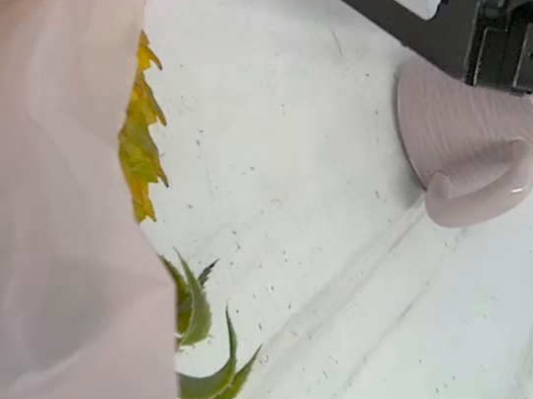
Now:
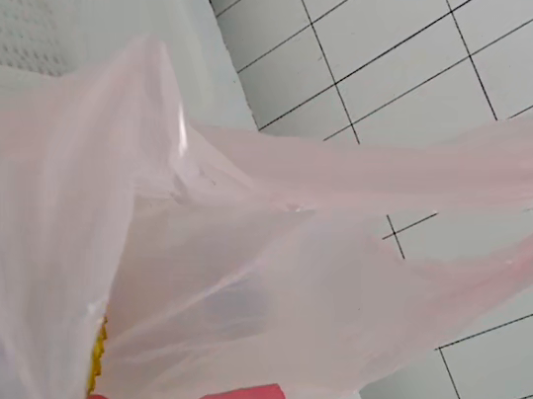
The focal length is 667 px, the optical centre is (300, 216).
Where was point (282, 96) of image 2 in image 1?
out of view
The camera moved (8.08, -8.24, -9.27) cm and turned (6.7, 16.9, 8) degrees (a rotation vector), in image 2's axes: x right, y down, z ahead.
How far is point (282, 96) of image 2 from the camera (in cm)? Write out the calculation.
Same point in image 1: out of view, so can't triangulate
Depth: about 88.3 cm
